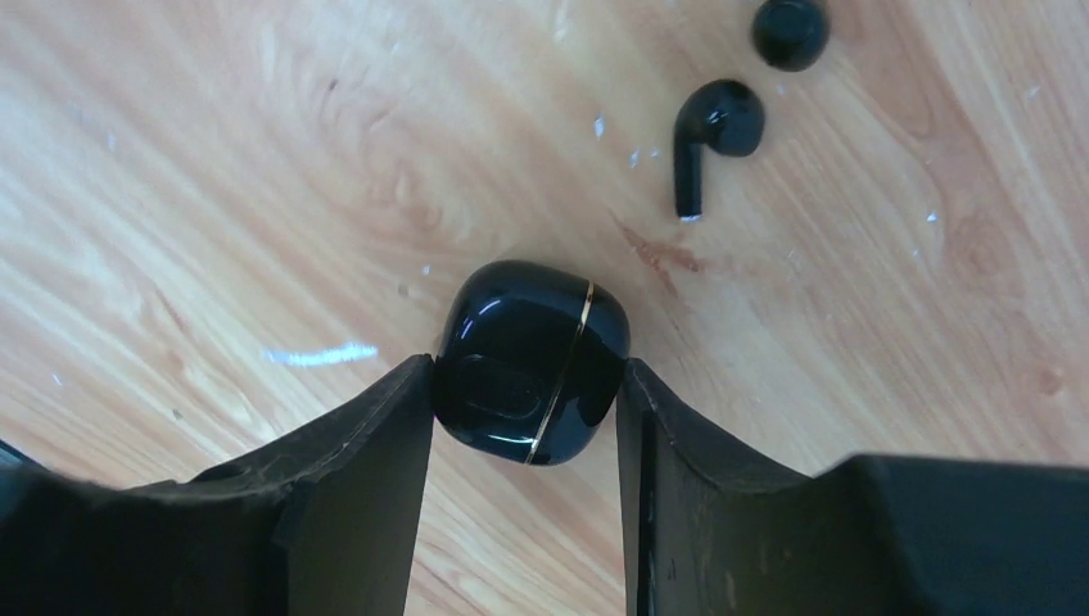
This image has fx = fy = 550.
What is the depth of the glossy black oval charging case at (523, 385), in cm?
13.7
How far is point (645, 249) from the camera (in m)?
0.14
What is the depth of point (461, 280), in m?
0.14
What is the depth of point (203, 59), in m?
0.12
